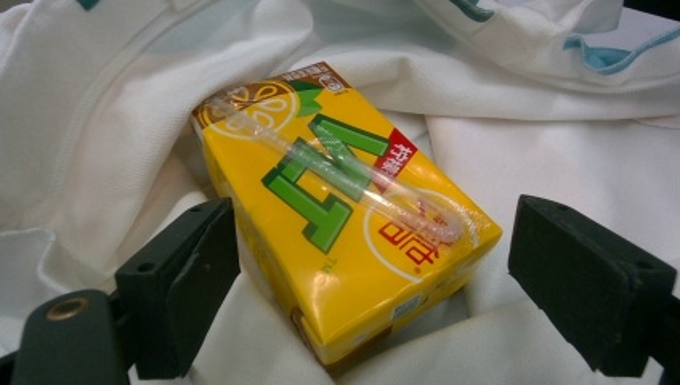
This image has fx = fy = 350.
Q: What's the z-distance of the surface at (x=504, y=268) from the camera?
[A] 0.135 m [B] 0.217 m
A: A
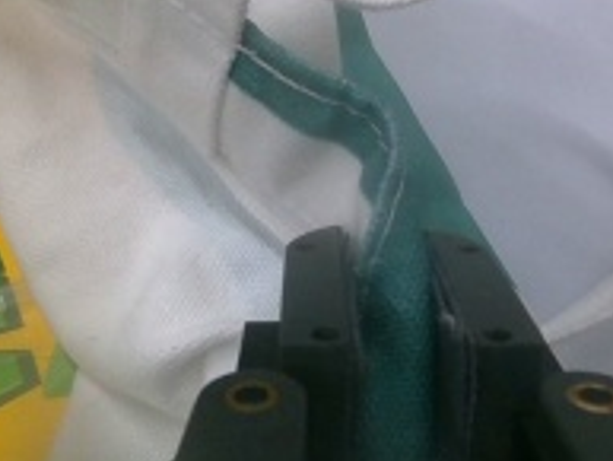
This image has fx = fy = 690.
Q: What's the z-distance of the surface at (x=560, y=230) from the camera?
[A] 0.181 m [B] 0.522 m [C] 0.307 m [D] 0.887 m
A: A
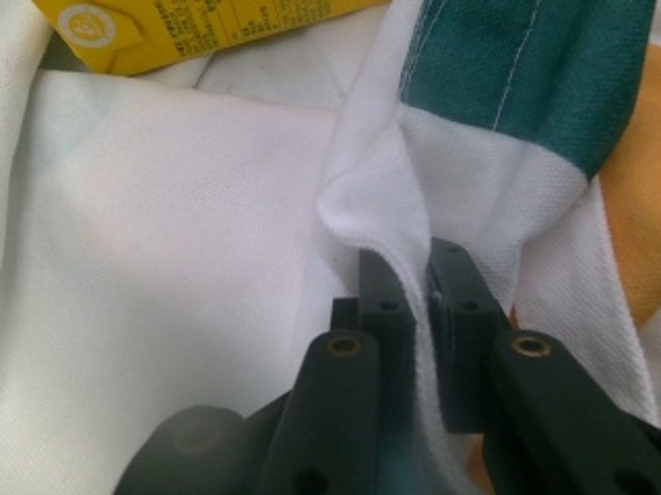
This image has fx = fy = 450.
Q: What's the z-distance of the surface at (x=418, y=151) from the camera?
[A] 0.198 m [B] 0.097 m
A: B
